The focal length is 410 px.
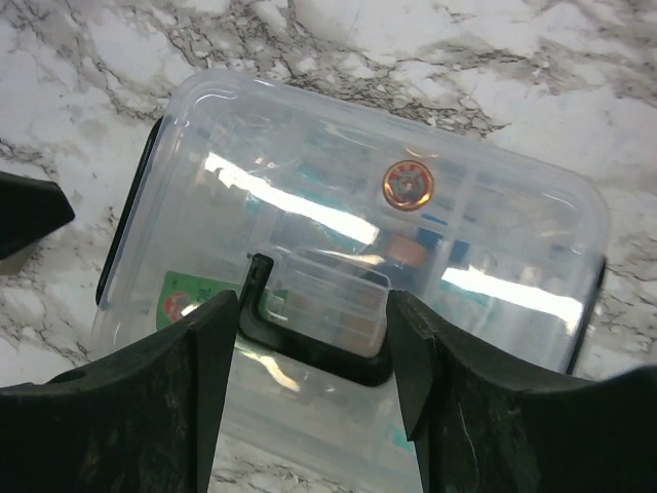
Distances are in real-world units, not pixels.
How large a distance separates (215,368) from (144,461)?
0.148 feet

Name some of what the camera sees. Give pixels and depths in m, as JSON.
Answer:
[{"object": "black handle", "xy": [318, 359], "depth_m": 0.183}]

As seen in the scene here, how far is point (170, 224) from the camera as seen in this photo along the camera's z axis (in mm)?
200

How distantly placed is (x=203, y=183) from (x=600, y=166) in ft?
0.93

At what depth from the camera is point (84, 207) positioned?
1.137ft

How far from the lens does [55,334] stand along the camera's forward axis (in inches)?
13.62

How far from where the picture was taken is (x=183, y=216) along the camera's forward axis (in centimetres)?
19.9

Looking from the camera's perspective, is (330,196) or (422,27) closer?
(330,196)

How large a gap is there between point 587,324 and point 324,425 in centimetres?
12.9

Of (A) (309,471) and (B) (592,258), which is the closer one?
(B) (592,258)

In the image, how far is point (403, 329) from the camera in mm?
122

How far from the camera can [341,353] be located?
0.18 metres

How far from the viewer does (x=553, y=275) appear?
0.18 m

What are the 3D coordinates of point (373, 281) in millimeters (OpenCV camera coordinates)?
(20, 16, 189)

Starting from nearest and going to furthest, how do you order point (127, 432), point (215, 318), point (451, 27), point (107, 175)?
point (127, 432) < point (215, 318) < point (451, 27) < point (107, 175)

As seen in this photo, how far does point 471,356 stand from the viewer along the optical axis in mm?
84

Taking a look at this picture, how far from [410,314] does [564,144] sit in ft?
0.84

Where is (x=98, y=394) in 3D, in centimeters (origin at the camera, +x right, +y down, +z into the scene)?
(-3.4, 2.2, 5.9)
